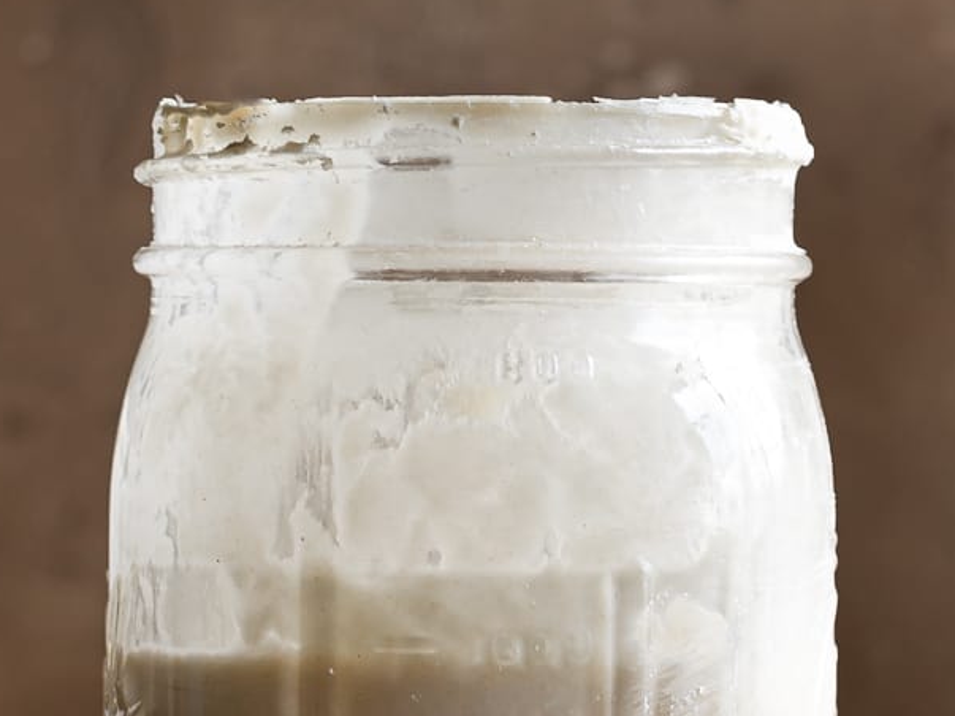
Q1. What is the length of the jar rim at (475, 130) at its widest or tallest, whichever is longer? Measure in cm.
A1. 8.0

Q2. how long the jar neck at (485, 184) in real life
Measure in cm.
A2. 8.2

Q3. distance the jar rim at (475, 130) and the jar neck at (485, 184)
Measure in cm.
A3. 0.7

